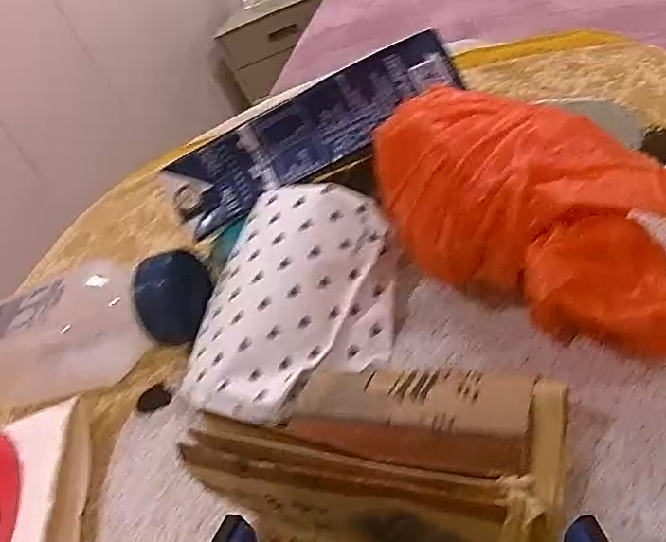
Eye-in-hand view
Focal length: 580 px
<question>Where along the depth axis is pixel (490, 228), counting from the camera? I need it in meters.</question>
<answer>0.154 m</answer>
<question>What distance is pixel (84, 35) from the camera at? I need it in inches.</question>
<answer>58.8 in</answer>
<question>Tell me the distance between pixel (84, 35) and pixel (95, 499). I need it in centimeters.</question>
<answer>162.8 cm</answer>
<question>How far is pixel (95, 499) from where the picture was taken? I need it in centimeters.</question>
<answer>21.6 cm</answer>
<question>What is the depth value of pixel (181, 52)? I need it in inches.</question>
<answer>76.9 in</answer>
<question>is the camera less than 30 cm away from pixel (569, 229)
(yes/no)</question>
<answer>yes</answer>
